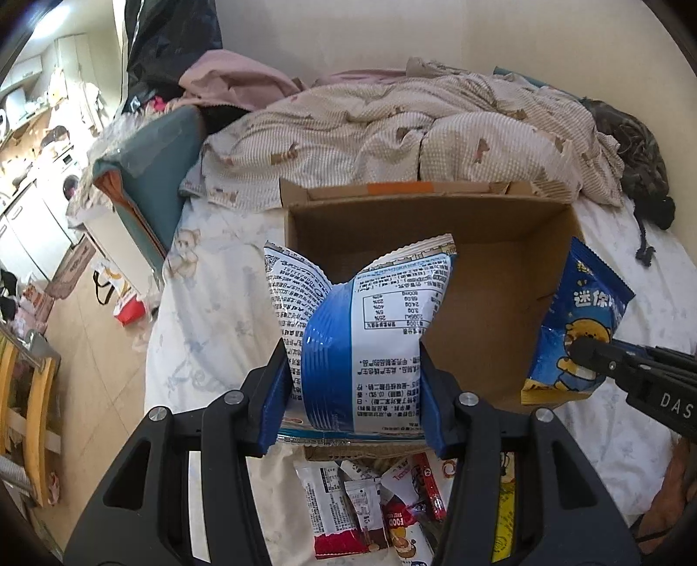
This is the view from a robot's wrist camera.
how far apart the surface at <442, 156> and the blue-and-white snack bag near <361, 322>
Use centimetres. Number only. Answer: 41.9
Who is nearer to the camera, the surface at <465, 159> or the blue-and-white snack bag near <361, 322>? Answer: blue-and-white snack bag near <361, 322>
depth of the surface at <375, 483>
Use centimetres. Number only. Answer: 16.9
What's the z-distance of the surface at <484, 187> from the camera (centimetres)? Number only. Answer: 37.0
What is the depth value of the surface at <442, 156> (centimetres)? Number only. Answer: 41.0
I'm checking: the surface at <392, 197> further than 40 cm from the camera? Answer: No
